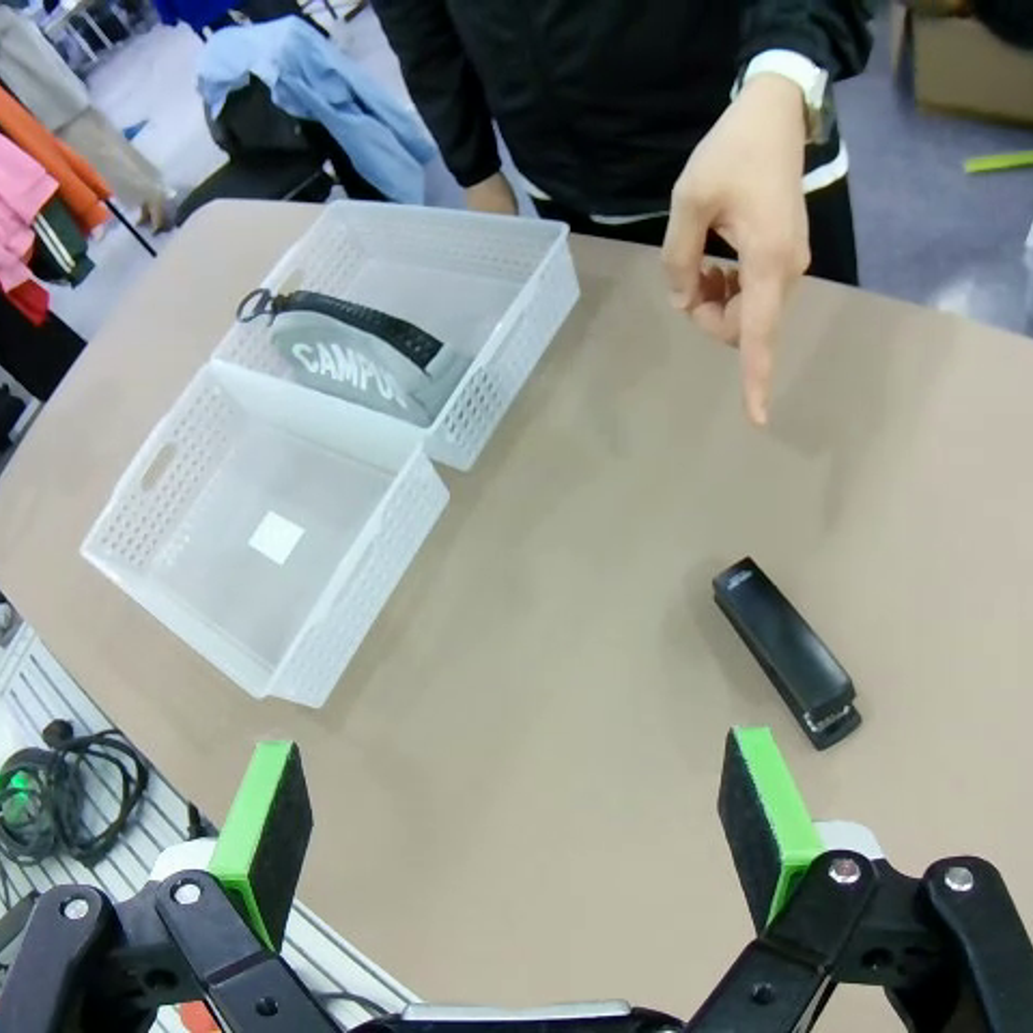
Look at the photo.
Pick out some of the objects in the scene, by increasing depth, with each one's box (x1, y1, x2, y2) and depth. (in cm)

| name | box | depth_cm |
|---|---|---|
| black stapler | [712, 557, 861, 749] | 38.4 |
| white plastic basket | [82, 366, 448, 706] | 65.6 |
| white plastic basket | [215, 200, 579, 469] | 68.8 |
| light blue jacket | [198, 17, 437, 204] | 184.1 |

